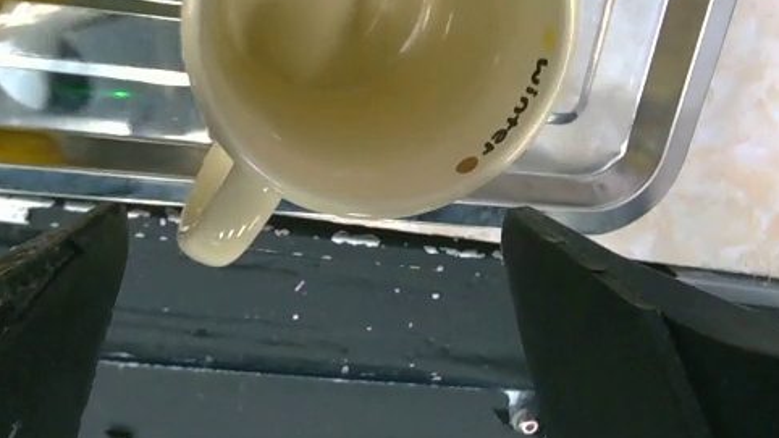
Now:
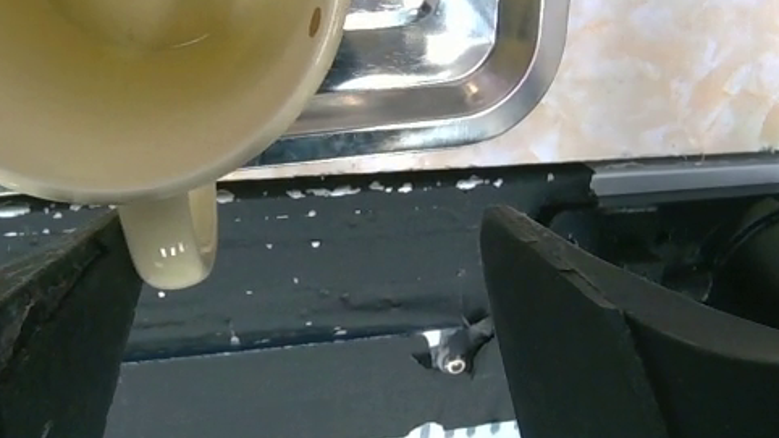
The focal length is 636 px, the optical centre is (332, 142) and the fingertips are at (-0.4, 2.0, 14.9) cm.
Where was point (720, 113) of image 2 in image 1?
out of view
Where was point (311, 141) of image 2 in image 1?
[465, 209]
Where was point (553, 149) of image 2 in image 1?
[647, 249]
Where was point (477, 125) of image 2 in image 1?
[598, 219]
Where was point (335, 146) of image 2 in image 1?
[481, 216]
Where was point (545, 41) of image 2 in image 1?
[668, 157]
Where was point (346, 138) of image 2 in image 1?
[492, 210]
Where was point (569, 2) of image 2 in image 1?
[694, 128]
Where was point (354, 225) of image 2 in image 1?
[472, 285]
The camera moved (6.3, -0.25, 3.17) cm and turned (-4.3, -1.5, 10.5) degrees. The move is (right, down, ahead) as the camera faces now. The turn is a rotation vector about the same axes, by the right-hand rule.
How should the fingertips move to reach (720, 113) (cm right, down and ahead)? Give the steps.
Match in image 1: out of view, so can't triangulate
Depth by eye ≈ 23.8 cm
Right of the camera ≈ 14.7 cm
Down from the camera ≈ -1.1 cm
From the fingertips = (right, down, depth) - fingertips = (14.7, -1.1, 23.8) - (-0.4, 2.0, 14.9) = (15.1, -3.1, 8.9) cm
Between the fingers? no
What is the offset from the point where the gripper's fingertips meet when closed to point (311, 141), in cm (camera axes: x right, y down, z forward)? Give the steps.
Match in image 1: (465, 209)
Lens distortion: small
Without the rotation = (465, 209) rotated by (4.3, 1.5, -10.5) degrees = (488, 135)
Disparity in x = 488 - 311 = 177 px
Pixels from centre = 488 - 332 = 156 px
Depth = (focal length × move right - pixels from centre × move ahead) / disparity = (636 × 6.3 - 156 × 3.17) / 177 = (4006.8 - 494.52) / 177 = 3512.28 / 177 = 19.8 cm
Right of the camera = (x - centre x) × depth / focal length = (311 - 332) × 19.8 / 636 = -0.7 cm
Down from the camera = (y - centre y) × depth / focal length = (141 - 142) × 19.8 / 636 = 0.0 cm
From the fingertips = (right, down, depth) - fingertips = (-0.7, 0.0, 19.8) - (-0.4, 2.0, 14.9) = (-0.3, -2.0, 4.9) cm
Between the fingers? no
